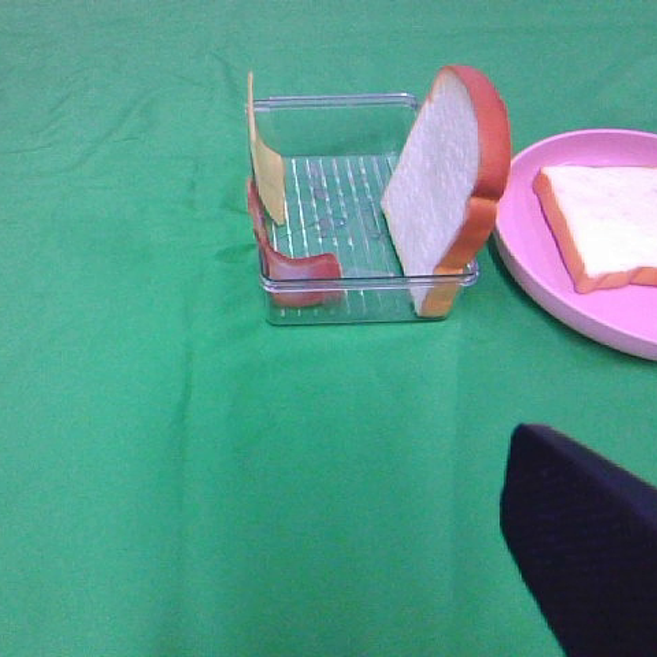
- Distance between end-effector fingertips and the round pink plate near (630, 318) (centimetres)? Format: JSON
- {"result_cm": 41.4}
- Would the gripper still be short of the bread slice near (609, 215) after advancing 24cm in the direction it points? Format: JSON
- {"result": true}
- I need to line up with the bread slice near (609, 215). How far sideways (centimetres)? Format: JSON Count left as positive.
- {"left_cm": -26.3}
